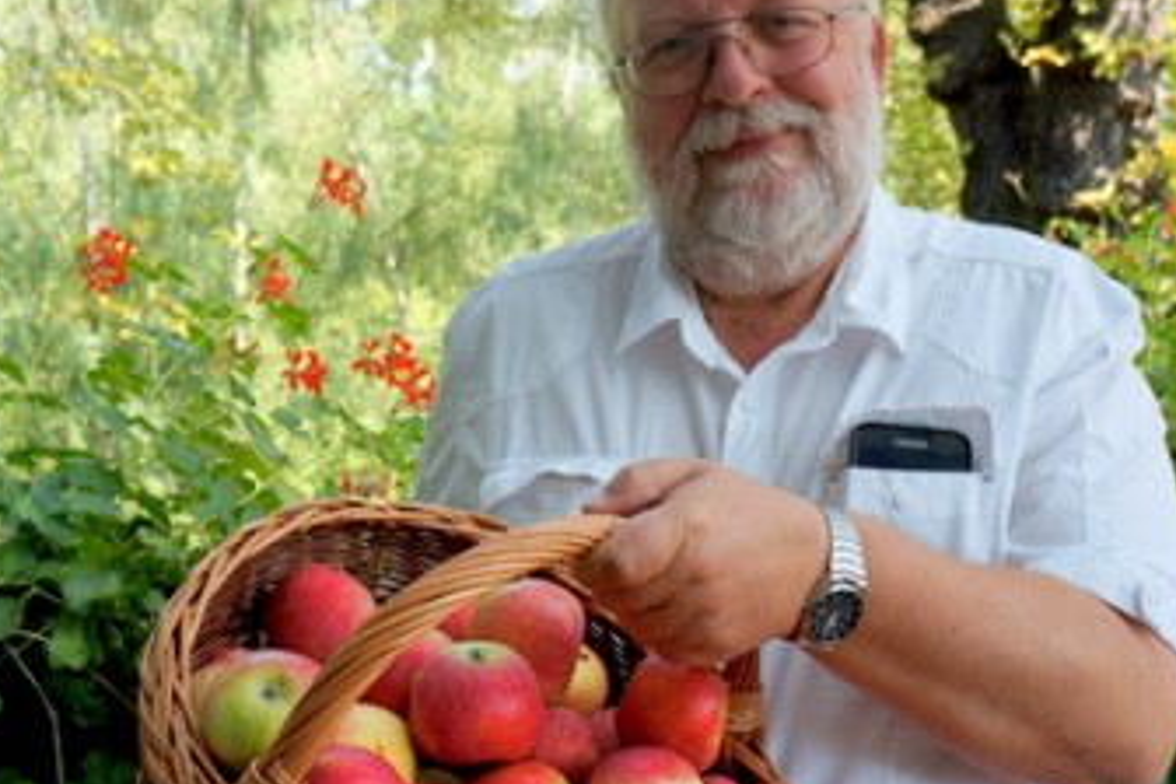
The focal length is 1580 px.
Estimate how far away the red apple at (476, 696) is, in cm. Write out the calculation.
Edges: (406, 707), (547, 707)
Real size ≈ 8.8 cm
Size in pixels = 547 − 406 = 141 px
Distance = focal length × real size / size in pixels = 1580 × 8.8 / 141 = 98.6 cm
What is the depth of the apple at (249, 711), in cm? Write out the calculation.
Edges: (294, 654), (220, 767)
Real size ≈ 8.2 cm
Size in pixels = √((294 − 220)² + (767 − 654)²) = 135 px
Distance = focal length × real size / size in pixels = 1580 × 8.2 / 135 = 96.0 cm
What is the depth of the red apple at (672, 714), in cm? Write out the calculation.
Edges: (620, 697), (726, 732)
Real size ≈ 7.3 cm
Size in pixels = √((726 − 620)² + (732 − 697)²) = 112 px
Distance = focal length × real size / size in pixels = 1580 × 7.3 / 112 = 103.0 cm
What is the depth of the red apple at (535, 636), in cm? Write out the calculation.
Edges: (475, 602), (573, 676)
Real size ≈ 8.4 cm
Size in pixels = √((573 − 475)² + (676 − 602)²) = 123 px
Distance = focal length × real size / size in pixels = 1580 × 8.4 / 123 = 107.9 cm
